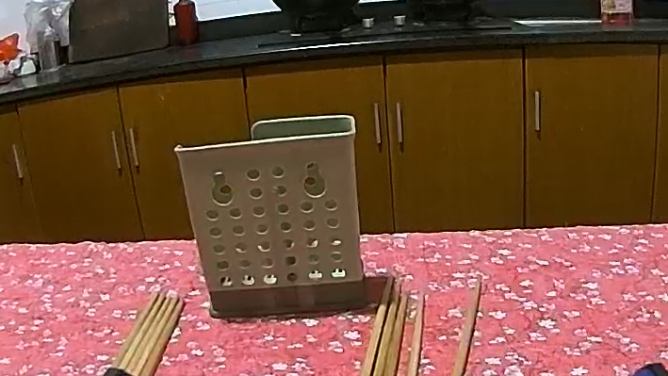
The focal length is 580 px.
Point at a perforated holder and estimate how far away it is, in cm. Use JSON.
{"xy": [272, 204], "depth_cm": 42.5}
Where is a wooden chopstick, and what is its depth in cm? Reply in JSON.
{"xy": [465, 340], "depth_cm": 40.3}
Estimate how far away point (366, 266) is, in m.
0.53
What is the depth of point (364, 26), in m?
1.68
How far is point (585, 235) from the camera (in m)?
0.57
